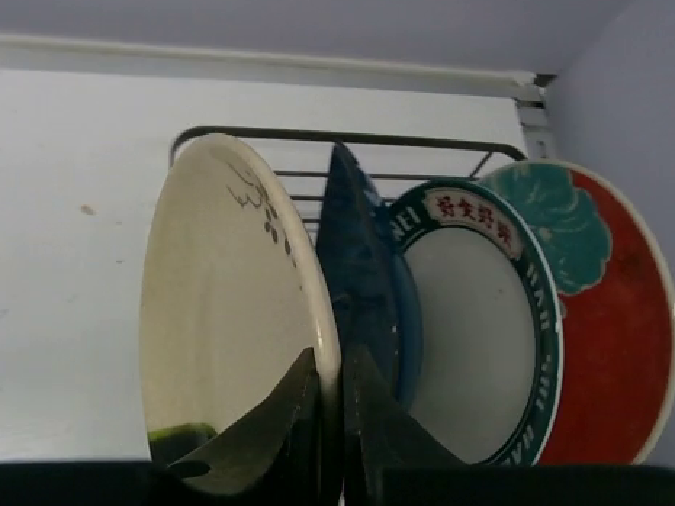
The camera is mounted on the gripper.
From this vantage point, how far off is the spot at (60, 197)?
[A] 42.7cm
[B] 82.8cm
[A] 42.7cm

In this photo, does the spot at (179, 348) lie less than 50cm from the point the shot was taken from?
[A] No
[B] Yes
[B] Yes

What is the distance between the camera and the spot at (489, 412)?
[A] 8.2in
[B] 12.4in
[B] 12.4in

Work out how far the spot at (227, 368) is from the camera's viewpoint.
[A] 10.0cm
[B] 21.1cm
[B] 21.1cm

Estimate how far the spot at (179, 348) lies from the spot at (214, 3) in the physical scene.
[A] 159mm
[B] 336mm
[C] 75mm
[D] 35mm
[B] 336mm

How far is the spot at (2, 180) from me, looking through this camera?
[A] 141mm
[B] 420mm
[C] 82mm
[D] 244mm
[B] 420mm

